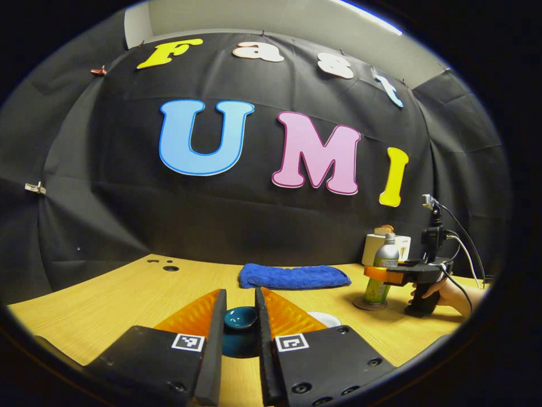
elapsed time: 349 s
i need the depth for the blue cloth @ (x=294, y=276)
Around 52.2 cm.

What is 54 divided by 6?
9

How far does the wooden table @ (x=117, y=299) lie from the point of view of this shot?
Around 20.9 cm.

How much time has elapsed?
349 seconds have elapsed.

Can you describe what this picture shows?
A gripper with orange fingers is over a teal object on a table, with a blue cloth, a bottle, a hand holding another device, and colorful letters on a black backdrop.

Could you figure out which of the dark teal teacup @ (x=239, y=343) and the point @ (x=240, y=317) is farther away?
The point @ (x=240, y=317).

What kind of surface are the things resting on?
A light wooden table

